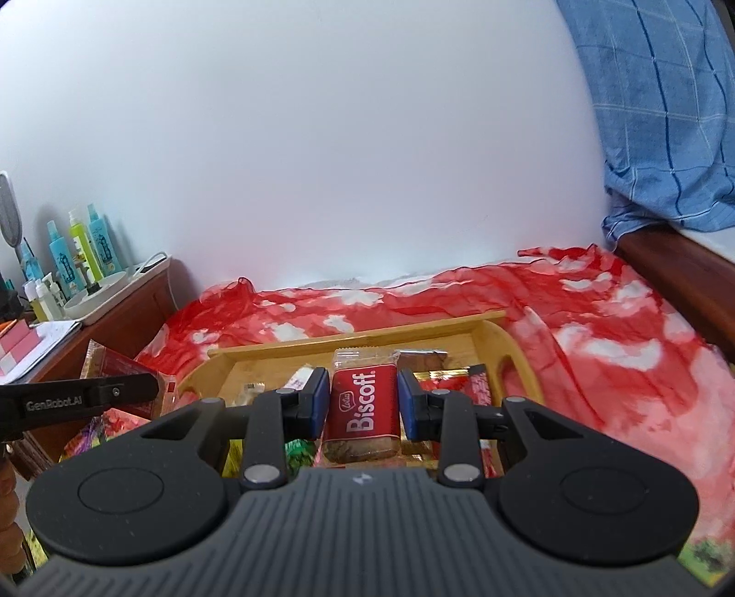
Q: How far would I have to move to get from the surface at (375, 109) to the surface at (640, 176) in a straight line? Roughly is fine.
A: 48 cm.
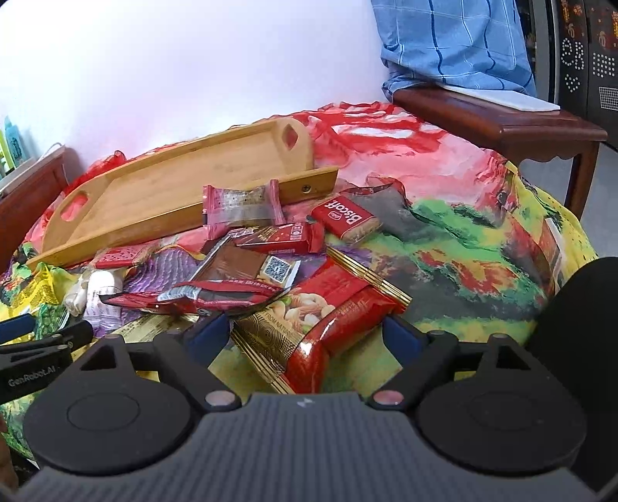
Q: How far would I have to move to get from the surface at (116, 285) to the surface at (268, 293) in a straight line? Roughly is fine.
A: 15 cm.
